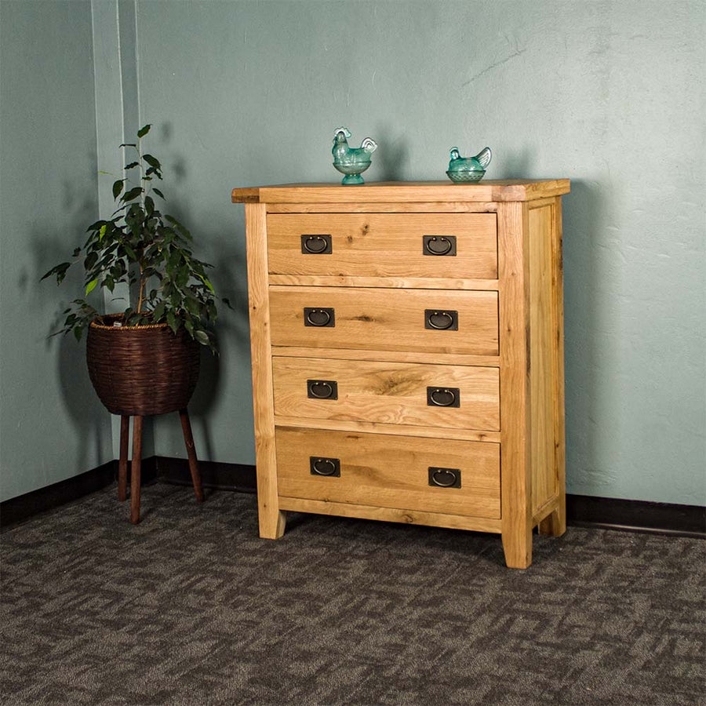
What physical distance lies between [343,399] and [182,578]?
0.67 metres

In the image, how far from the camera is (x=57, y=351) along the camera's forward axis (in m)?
3.41

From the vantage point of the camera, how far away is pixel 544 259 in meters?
2.84

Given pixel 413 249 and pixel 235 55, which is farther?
pixel 235 55

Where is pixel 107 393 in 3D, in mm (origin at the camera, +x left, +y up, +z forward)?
(789, -130, 3215)

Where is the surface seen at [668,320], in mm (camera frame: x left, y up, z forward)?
(-925, 95, 2938)

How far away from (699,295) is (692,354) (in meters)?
0.17

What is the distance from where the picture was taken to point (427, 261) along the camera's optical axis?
2711 mm

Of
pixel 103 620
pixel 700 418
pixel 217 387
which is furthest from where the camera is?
pixel 217 387

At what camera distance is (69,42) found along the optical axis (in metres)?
3.38

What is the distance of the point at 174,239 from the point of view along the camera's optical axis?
3.13 m

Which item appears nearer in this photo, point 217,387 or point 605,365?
point 605,365

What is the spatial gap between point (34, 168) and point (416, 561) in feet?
5.78

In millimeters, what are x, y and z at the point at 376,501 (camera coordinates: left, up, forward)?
(-67, -430, 2898)

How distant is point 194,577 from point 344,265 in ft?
3.14

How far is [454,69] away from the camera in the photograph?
3.06 meters

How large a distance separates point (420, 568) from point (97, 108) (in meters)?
1.95

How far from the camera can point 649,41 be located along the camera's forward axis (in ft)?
9.30

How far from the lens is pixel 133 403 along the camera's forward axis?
318 centimetres

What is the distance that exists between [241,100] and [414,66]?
623 millimetres

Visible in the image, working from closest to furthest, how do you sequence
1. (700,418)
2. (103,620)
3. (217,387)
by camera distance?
(103,620), (700,418), (217,387)

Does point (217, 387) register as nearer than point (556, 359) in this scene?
No

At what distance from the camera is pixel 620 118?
2.89m
